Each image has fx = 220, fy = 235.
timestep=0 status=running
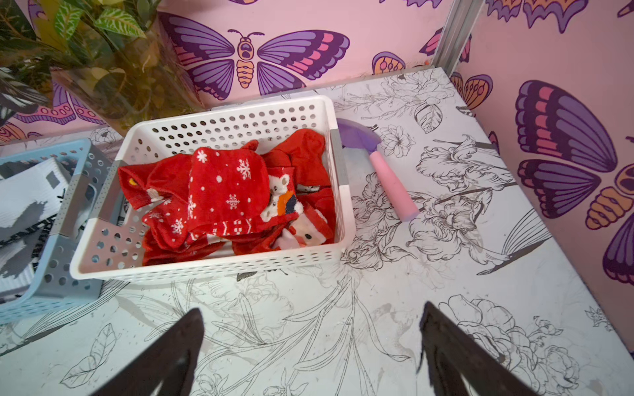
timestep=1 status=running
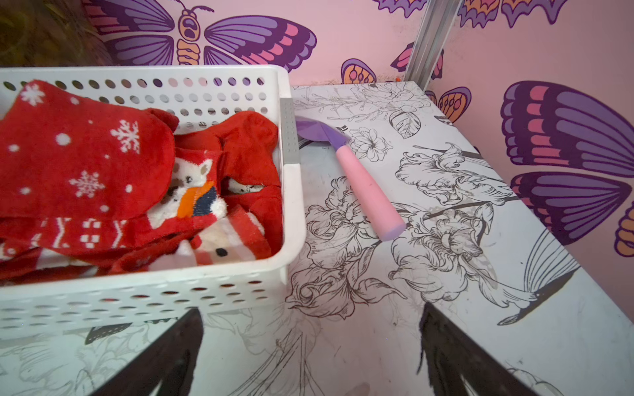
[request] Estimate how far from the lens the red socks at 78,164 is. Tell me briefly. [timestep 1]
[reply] I'd say 0.138 m.
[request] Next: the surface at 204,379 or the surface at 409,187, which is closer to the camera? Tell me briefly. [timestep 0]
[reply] The surface at 204,379 is the nearer one.
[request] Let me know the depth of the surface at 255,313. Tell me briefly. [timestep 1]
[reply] 0.164 m, roughly.
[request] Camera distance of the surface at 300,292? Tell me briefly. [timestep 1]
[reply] It's roughly 0.174 m from the lens.
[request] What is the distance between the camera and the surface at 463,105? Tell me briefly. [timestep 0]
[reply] Estimated at 0.385 m.
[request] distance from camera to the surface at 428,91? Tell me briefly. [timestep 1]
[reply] It's 0.427 m away.
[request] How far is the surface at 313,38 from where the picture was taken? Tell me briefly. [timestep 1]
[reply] It's about 0.371 m away.
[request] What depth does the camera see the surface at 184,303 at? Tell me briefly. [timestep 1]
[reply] I'd estimate 0.133 m.
